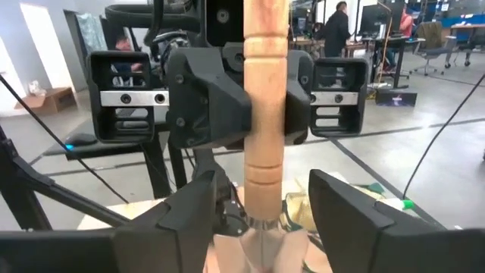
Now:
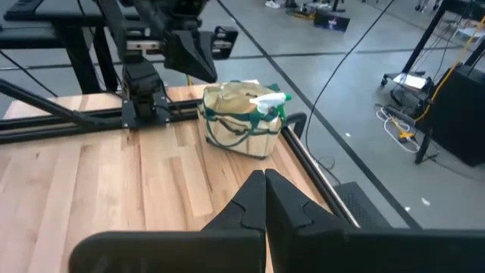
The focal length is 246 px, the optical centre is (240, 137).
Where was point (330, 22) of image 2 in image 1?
[394, 99]
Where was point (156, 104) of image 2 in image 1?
[227, 212]
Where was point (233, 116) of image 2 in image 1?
hidden
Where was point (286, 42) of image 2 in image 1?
hidden
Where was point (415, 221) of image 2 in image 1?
out of view
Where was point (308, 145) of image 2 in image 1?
hidden
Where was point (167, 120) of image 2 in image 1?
[240, 232]
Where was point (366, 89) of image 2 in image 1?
[463, 166]
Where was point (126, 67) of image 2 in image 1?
[195, 173]
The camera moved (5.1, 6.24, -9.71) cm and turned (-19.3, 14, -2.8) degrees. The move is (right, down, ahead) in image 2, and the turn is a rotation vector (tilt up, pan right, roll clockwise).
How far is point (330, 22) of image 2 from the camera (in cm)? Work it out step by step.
In image 1: (394, 99)
Lens distortion: small
Corrected for the turn = (394, 99) rotated by (19.3, -14, 2.8) degrees = (334, 22)
Parallax in x = 334 - 330 = 4 px, too small to triangulate
Depth: about 408.5 cm
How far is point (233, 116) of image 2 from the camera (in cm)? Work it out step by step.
In image 1: hidden, so can't triangulate
Depth: about 55.0 cm
